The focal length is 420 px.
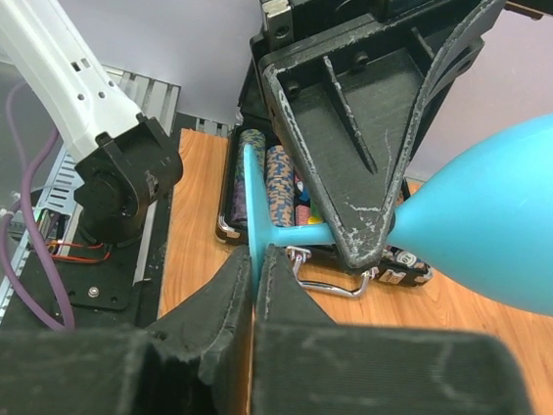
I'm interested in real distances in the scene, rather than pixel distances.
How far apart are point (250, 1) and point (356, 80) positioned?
493 millimetres

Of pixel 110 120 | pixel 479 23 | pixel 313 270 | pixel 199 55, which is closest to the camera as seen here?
pixel 479 23

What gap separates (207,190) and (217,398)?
520 mm

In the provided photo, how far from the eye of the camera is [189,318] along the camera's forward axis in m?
0.08

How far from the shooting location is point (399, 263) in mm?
561

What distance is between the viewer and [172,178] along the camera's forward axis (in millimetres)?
403

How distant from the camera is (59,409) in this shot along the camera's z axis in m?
0.03

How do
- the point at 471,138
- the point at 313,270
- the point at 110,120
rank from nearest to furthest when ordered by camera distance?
the point at 110,120, the point at 313,270, the point at 471,138

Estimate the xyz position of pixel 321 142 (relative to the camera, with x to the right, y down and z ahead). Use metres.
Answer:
(0.018, -0.025, 0.165)

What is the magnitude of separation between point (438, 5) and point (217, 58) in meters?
0.55

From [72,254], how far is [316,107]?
0.36 meters

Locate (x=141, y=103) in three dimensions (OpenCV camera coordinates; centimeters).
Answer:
(-20.6, -15.9, 63.7)

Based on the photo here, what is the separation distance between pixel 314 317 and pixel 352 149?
0.09 m

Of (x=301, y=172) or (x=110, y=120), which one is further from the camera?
(x=110, y=120)

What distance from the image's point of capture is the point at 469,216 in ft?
0.47

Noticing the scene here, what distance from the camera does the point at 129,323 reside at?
41.8 cm

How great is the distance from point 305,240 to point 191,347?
104 millimetres

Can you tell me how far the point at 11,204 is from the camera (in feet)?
1.48

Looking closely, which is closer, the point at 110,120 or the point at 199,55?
the point at 110,120

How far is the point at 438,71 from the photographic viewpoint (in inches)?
6.32

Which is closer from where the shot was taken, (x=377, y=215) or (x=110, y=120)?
(x=377, y=215)

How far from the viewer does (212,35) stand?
2.068 ft

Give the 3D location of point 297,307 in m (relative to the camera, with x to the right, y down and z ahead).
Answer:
(0.004, 0.021, 0.089)
